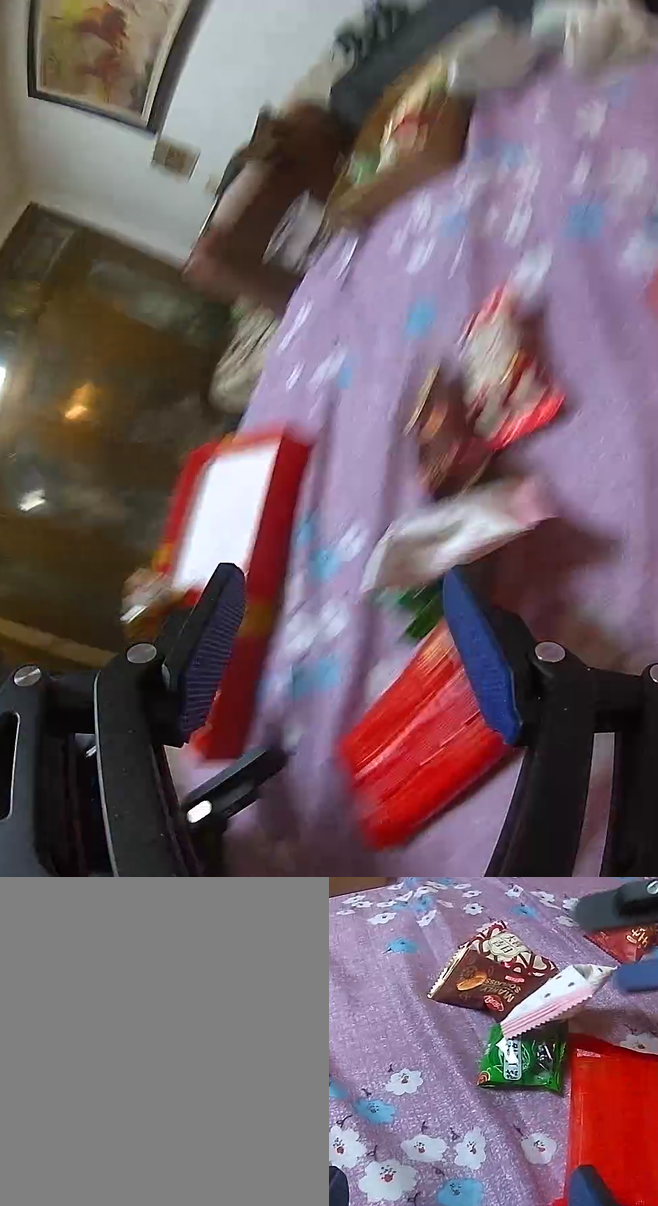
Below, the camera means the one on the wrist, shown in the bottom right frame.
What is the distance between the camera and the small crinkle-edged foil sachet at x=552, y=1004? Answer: 18.6 cm
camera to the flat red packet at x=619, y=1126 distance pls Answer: 17.2 cm
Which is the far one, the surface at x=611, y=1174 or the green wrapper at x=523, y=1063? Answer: The green wrapper at x=523, y=1063
